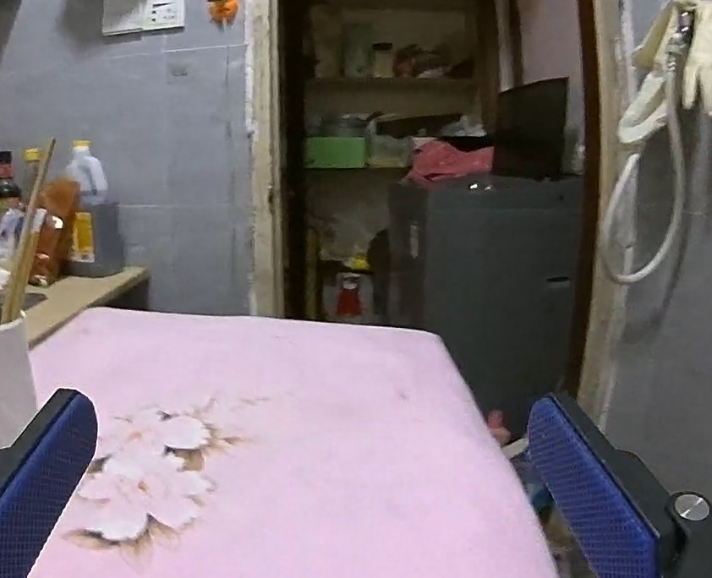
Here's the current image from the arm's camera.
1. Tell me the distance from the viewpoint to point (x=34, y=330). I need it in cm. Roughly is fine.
58 centimeters
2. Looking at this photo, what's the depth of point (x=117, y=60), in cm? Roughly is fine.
85 centimeters
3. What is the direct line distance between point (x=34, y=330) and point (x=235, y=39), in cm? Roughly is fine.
62 centimeters
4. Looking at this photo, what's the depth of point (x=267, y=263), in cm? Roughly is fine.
97 centimeters
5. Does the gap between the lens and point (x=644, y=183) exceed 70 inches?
no
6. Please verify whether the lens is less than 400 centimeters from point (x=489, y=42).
yes
